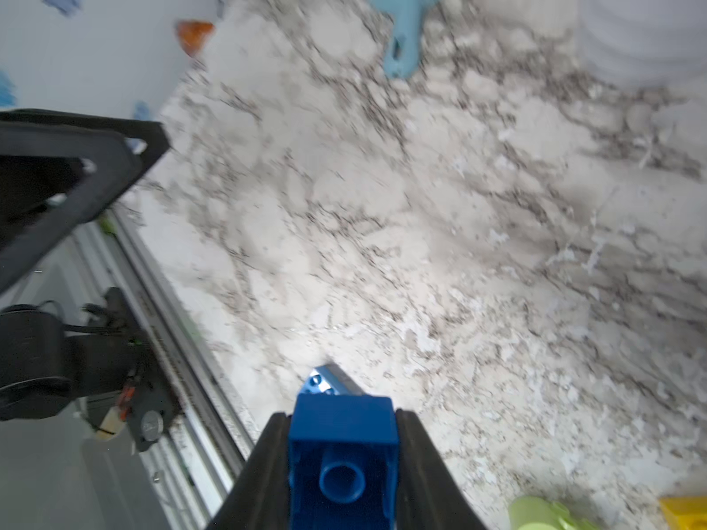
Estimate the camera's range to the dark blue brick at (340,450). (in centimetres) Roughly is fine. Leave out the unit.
8
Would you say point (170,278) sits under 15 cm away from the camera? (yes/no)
no
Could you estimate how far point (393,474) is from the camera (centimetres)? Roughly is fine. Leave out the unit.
9
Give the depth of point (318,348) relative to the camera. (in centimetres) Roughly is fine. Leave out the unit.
29
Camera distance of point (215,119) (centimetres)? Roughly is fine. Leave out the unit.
39
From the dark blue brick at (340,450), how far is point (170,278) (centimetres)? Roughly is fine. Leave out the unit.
37
